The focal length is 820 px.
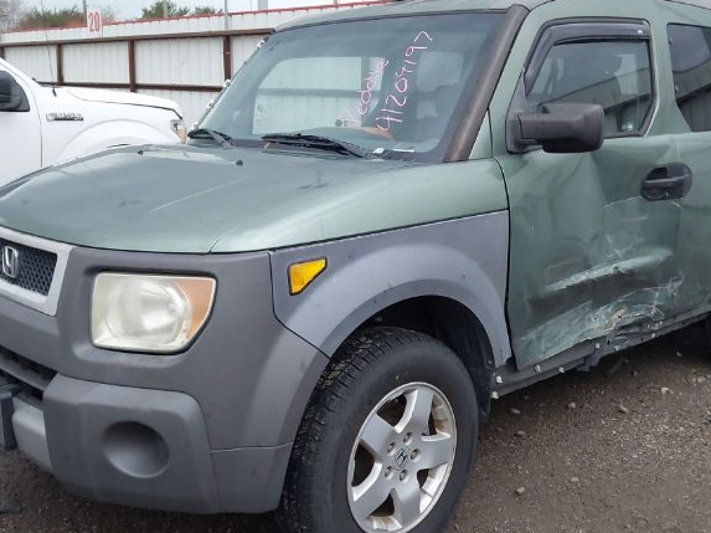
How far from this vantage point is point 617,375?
459cm

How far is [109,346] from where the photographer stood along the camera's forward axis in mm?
2287

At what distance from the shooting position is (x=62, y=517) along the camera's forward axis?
3.07m

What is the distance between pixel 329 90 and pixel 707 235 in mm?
1948

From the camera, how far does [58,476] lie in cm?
236

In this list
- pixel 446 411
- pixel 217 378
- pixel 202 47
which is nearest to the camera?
pixel 217 378

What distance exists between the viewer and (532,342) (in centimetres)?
310

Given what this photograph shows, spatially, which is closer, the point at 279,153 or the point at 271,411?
the point at 271,411

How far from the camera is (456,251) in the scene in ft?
9.00

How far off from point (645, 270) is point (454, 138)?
48.0 inches

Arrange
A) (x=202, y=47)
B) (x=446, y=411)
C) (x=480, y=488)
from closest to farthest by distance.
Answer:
(x=446, y=411)
(x=480, y=488)
(x=202, y=47)

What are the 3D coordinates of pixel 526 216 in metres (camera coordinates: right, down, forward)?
(0.63, -0.18, 3.00)

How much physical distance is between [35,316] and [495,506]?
1830 mm

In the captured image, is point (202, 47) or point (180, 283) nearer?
point (180, 283)

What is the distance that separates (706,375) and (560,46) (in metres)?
2.31

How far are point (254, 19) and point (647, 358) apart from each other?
1038cm

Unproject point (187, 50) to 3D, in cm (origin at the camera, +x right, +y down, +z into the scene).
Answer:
(-294, -379, 1447)

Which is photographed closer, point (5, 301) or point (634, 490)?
point (5, 301)

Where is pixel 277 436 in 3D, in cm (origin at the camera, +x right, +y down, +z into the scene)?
(-22, 47, 229)

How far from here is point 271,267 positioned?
2246mm

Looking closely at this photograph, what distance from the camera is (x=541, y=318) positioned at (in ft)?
10.2

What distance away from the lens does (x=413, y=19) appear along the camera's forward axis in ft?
10.9

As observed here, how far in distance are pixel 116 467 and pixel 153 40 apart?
1418cm
